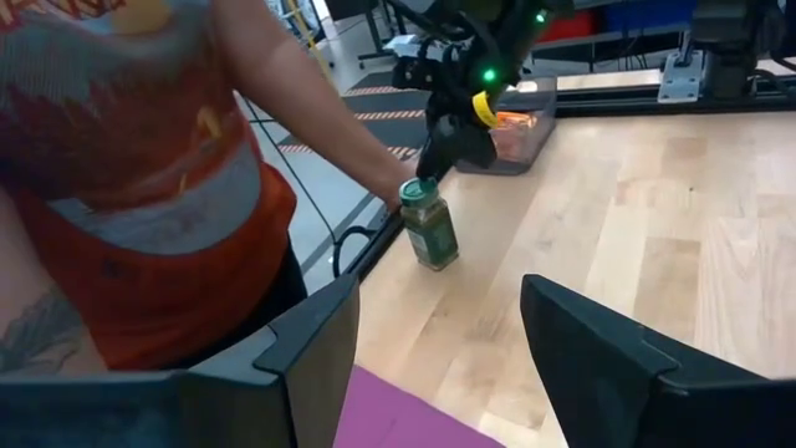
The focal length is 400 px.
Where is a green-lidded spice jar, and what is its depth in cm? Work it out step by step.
Location: (430, 230)
Edges: (414, 178), (441, 268)
Size in the image = √((441 - 414)² + (268 - 178)²) = 94 px
Real size ≈ 11.8 cm
Depth = focal length · real size / size in the image = 400 · 11.8 / 94 = 50.2 cm
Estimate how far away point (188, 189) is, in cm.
45.5
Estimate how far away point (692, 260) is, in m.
0.402
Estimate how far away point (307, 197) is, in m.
2.611
